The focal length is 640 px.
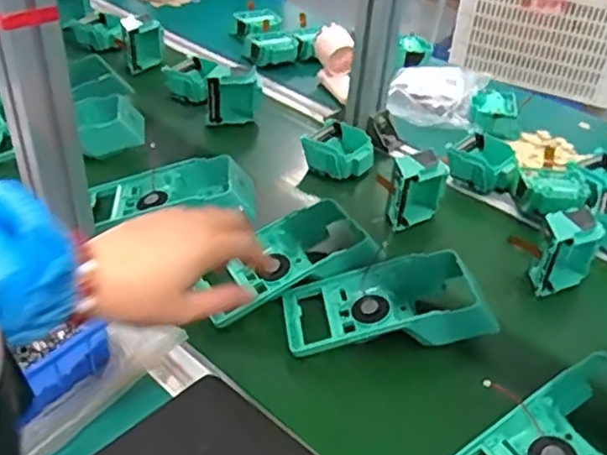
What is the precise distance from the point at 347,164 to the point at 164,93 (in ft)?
1.036

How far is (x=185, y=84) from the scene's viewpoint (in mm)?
921

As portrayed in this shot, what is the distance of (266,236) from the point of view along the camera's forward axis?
646mm

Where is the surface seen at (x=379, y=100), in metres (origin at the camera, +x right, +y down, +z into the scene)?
(0.101, -0.171, 0.854)

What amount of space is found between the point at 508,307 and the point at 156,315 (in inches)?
15.89

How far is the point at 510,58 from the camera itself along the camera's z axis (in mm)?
2391

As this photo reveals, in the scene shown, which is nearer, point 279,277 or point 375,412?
point 375,412

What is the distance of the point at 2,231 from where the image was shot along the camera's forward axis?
374 mm

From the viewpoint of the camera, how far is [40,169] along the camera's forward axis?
586 mm

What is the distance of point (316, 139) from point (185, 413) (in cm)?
44.0

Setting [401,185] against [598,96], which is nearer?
[401,185]

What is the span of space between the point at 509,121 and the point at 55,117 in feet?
2.009

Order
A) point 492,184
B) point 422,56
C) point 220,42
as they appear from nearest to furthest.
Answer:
point 492,184
point 422,56
point 220,42

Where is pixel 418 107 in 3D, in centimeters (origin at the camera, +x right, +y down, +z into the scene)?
(16.7, -17.4, 92.4)

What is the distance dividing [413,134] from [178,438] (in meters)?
0.561

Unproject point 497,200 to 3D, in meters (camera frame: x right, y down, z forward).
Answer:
(0.240, -0.034, 0.787)

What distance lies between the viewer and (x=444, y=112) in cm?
91.9

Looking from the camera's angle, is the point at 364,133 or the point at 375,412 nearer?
the point at 375,412

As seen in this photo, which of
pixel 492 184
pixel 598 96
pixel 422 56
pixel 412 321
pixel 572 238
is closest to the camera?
pixel 412 321

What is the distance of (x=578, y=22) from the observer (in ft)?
7.386

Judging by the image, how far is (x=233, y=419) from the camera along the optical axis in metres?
0.467

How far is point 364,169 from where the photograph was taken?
0.802 meters

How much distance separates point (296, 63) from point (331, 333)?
610mm
